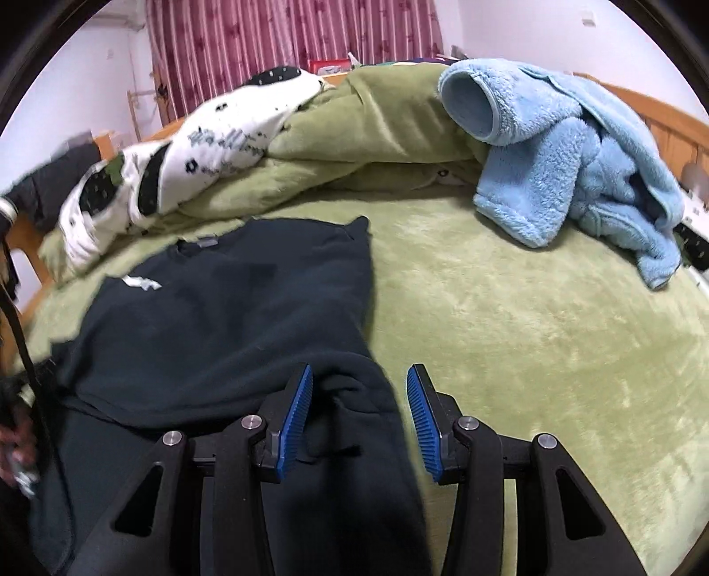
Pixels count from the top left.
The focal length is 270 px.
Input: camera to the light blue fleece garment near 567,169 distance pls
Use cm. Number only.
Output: 24.0
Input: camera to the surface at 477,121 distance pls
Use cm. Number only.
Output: 27.3
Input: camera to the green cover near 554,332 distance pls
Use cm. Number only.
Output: 20.6
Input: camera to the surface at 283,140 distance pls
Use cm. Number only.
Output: 39.4
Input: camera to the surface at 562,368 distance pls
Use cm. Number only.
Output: 17.8
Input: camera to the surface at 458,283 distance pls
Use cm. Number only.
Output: 27.1
